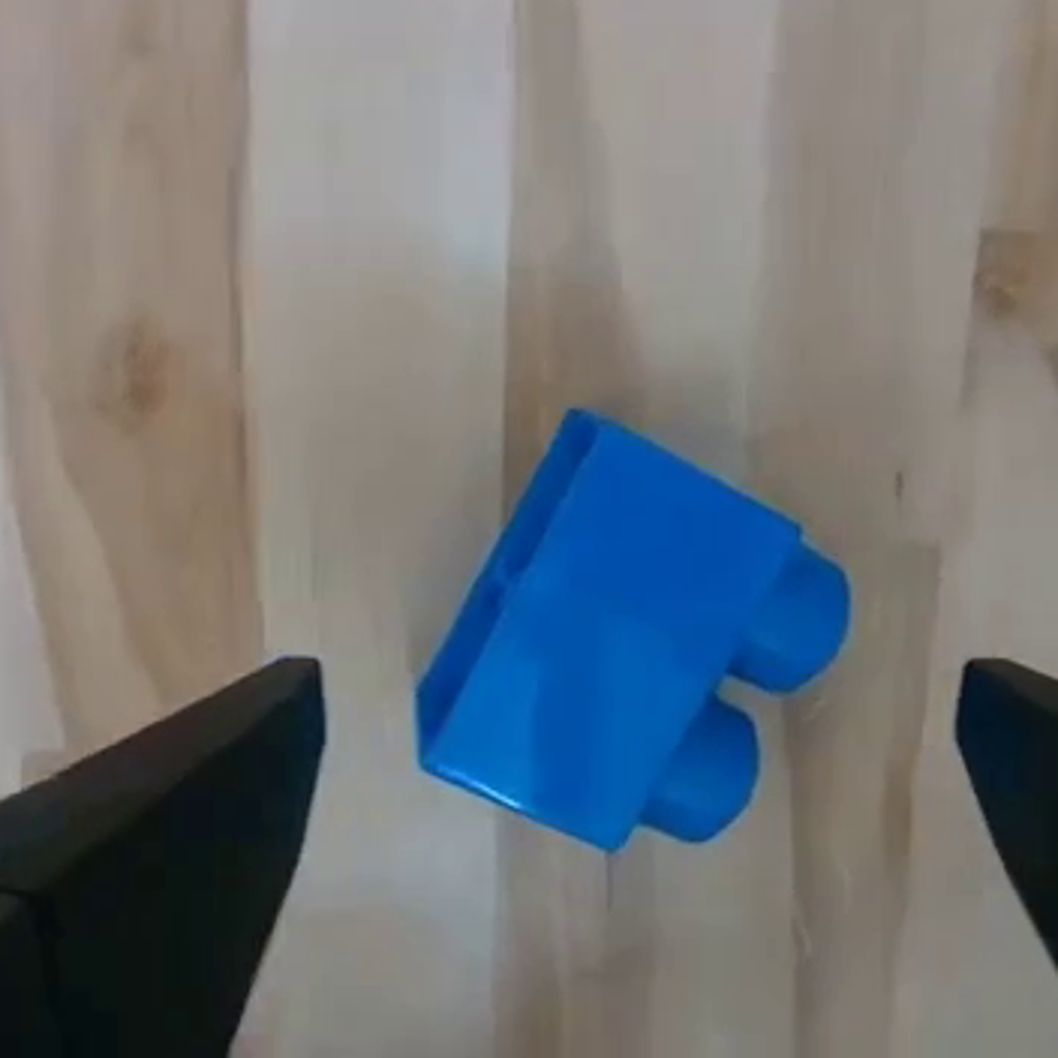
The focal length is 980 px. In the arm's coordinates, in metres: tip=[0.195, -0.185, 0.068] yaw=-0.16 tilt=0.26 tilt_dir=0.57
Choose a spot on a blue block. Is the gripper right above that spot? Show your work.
Blue block: pixel (653, 590)
Going straight down, the gripper lands at: (574, 604)
Gap right in the picture ≈ 0.013 m
Gap up in the picture ≈ 0.001 m
Picture right, in the arm's axes = (cos(yaw), sin(yaw)) = (cos(-0.16), sin(-0.16)) = (0.987, -0.159)
Picture up, in the arm's axes = (-sin(yaw), cos(yaw)) = (0.159, 0.987)
Move = gap right × picture right + gap up × picture up = 0.013 × (0.987, -0.159) + 0.001 × (0.159, 0.987) = (0.013, -0.001) m
Target = tip + move = (0.195, -0.185) + (0.013, -0.001) = (0.208, -0.186) m
Length of the move = √(0.013² + (-0.001)²) = 0.013 m
Lined up (within 0.02 m)? 0.013 < 0.02, so yes
